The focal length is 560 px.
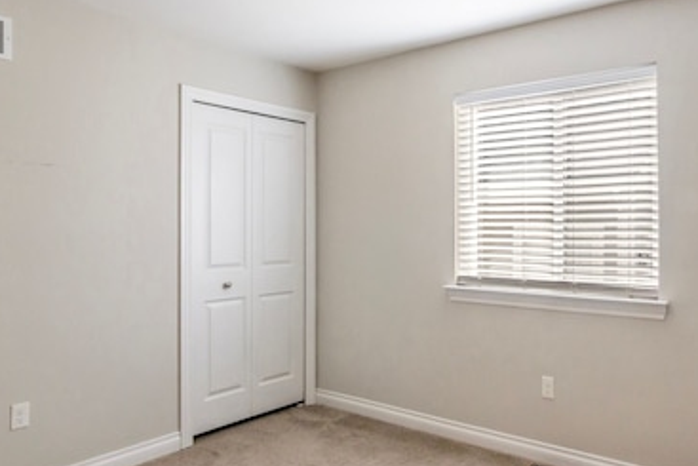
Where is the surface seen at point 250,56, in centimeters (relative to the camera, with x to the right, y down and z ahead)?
(-62, -117, 392)

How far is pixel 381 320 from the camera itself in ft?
12.6

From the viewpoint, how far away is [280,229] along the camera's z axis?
4.13m

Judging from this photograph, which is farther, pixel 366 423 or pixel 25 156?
pixel 366 423

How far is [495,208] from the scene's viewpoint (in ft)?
10.7

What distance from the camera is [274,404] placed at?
161 inches

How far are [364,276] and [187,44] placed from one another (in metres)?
1.82

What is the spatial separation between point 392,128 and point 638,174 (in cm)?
167

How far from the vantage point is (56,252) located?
3138 mm

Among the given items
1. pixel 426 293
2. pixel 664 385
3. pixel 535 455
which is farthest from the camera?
pixel 426 293

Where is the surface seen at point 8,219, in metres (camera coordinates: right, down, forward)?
(-1.57, -0.06, 2.99)

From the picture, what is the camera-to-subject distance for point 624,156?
8.74 feet

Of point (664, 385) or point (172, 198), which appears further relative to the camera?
point (172, 198)

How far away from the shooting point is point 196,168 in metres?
3.68

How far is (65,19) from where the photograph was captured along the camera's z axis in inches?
125

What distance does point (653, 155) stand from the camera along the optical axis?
2554 millimetres

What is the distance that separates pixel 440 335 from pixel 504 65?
5.54 feet

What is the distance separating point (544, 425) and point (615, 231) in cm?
115

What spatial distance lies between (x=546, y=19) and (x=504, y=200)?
3.38 feet

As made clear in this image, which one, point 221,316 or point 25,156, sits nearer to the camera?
point 25,156

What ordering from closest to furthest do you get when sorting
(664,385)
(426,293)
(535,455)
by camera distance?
(664,385) < (535,455) < (426,293)

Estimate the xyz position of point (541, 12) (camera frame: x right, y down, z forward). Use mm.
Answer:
(1034, -1182, 2873)

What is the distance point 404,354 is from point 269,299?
1.04m
